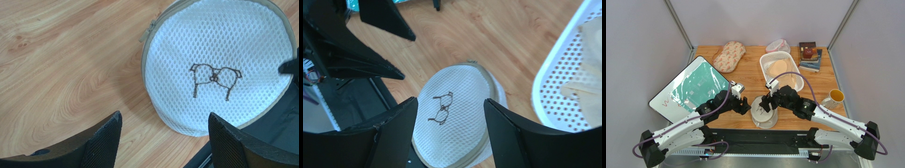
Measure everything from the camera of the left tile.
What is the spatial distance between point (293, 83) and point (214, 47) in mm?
266

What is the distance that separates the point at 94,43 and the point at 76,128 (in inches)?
4.73

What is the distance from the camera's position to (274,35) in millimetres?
184

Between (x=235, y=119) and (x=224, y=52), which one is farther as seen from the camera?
(x=235, y=119)

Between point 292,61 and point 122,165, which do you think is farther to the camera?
point 122,165

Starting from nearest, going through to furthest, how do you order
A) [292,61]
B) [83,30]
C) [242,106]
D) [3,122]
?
1. [292,61]
2. [242,106]
3. [3,122]
4. [83,30]

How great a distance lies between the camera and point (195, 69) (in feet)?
0.690

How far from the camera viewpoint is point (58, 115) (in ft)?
0.852

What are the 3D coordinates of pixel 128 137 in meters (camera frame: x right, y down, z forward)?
(-0.029, 0.075, 0.274)

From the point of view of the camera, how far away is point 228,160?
0.095 m

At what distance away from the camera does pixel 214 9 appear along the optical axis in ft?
0.614

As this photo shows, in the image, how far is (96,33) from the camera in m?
0.289

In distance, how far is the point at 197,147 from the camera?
293 millimetres

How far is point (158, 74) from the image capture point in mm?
214

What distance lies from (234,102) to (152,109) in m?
0.119

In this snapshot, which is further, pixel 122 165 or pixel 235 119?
pixel 122 165

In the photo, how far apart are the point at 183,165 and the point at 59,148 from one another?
9.47 inches

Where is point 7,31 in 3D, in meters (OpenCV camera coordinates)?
(-0.181, -0.067, 0.264)

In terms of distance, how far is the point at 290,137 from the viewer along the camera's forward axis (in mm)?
329

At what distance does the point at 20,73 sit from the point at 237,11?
0.264 metres

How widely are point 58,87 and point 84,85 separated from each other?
3.1 centimetres

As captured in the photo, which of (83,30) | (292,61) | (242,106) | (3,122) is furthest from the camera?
(83,30)

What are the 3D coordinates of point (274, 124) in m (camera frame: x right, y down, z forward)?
(0.226, 0.073, 0.328)
